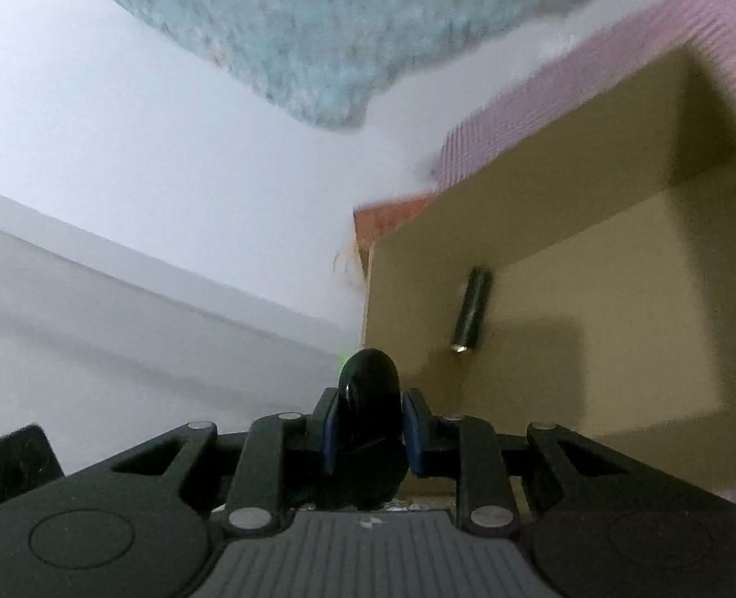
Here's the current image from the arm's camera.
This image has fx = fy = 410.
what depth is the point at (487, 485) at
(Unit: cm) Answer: 6.6 centimetres
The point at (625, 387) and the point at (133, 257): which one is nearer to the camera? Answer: The point at (625, 387)
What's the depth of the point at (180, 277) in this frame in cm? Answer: 82.9 centimetres
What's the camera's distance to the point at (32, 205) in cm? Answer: 60.3 centimetres
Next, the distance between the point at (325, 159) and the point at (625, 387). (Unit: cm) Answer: 94.9 centimetres
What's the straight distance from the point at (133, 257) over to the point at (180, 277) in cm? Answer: 11.4 centimetres
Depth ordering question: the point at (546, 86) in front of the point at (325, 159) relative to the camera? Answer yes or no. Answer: Yes
